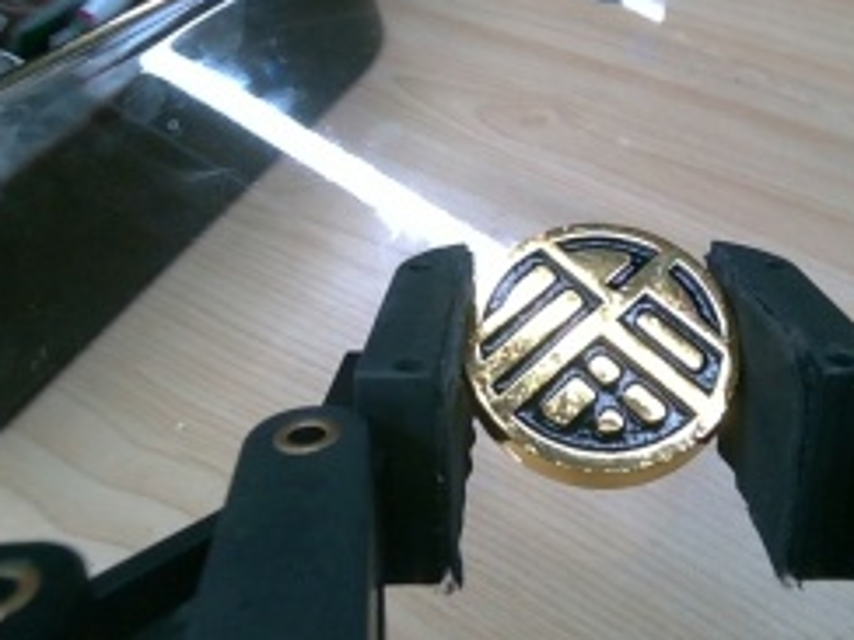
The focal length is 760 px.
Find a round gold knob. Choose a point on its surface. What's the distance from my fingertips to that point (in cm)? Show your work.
Where the fingertips would meet: at (583, 292), depth: about 11.2 cm
Round gold knob: at (600, 344), depth: about 8.6 cm
Ahead = object depth - fingertip depth = 8.6 - 11.2 = -2.6 cm
Right of the fingertips: about 0.0 cm
Down from the fingertips: about 0.4 cm
Distance = sqrt(ahead^2 + right^2 + down^2) = sqrt((-2.6)^2 + 0.0^2 + 0.4^2) = 2.6 cm
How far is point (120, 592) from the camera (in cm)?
6.1
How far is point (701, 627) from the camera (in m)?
0.181
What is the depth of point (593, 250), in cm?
9.3
